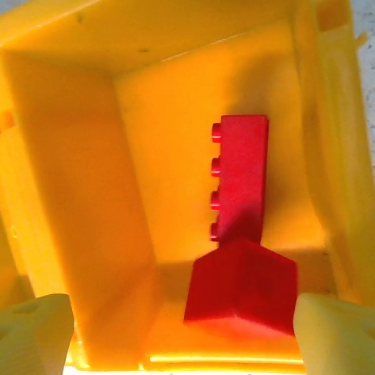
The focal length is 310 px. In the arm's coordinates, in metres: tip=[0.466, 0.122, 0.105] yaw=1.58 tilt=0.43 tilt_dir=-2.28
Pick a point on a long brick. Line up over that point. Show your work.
Long brick: at (242, 178)
Where the gripper would land: (213, 259)
Offset right in the picture ≈ 0.009 m
Offset up in the picture ≈ 0.032 m
Picture right, in the arm's axes = (cos(yaw), sin(yaw)) = (cos(1.58), sin(1.58)) = (-0.009, 1.000)
Picture up, in the arm's axes = (-sin(yaw), cos(yaw)) = (-1.000, -0.009)
Move = offset right × picture right + offset up × picture up = 0.009 × (-0.009, 1.000) + 0.032 × (-1.000, -0.009) = (-0.032, 0.009) m
New position = tip + move = (0.466, 0.122) + (-0.032, 0.009) = (0.434, 0.131) m
Length of the move = √((-0.032)² + 0.009²) = 0.033 m
Lined up to begin with (within 0.02 m)? 0.033 ≥ 0.02, so no
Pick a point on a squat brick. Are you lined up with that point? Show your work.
Squat brick: at (240, 289)
Where the gripper would land: (213, 259)
Offset right in the picture ≈ 0.014 m
Offset up in the picture ≈ -0.005 m
Picture right, in the arm's axes = (cos(yaw), sin(yaw)) = (cos(1.58), sin(1.58)) = (-0.009, 1.000)
Picture up, in the arm's axes = (-sin(yaw), cos(yaw)) = (-1.000, -0.009)
Move = offset right × picture right + offset up × picture up = 0.014 × (-0.009, 1.000) + (-0.005) × (-1.000, -0.009) = (0.005, 0.014) m
New position = tip + move = (0.466, 0.122) + (0.005, 0.014) = (0.471, 0.136) m
Length of the move = √(0.005² + 0.014²) = 0.015 m
Lined up (within 0.02 m)? 0.015 < 0.02, so yes
